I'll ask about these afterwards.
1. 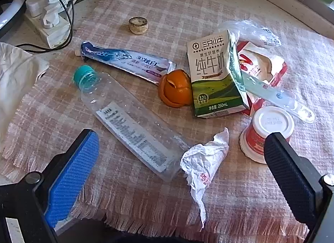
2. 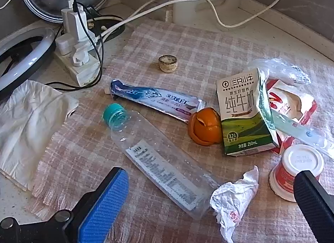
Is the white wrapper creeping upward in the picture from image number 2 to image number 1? yes
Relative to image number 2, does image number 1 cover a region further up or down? down
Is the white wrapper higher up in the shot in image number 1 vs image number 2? yes
